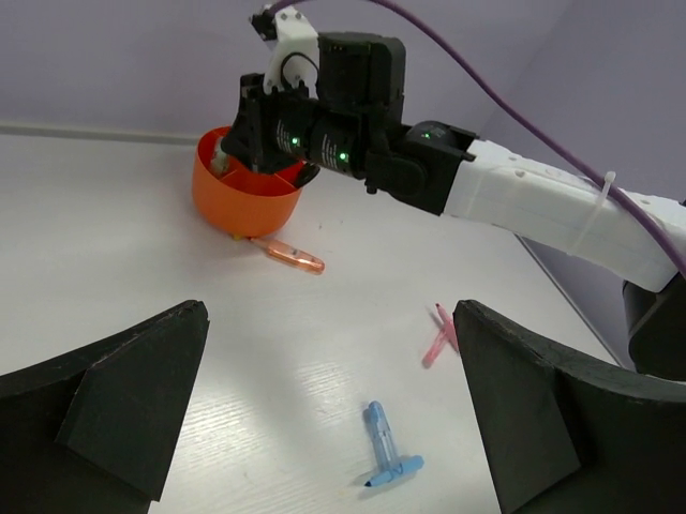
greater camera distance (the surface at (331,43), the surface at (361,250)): The surface at (361,250).
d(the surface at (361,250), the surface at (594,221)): 39.1 centimeters.
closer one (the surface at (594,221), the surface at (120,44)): The surface at (594,221).
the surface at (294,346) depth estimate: 50.8 centimeters.
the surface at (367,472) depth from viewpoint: 44.3 centimeters.
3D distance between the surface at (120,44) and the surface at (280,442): 54.3 centimeters.
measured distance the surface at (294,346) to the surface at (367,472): 16.2 centimeters.
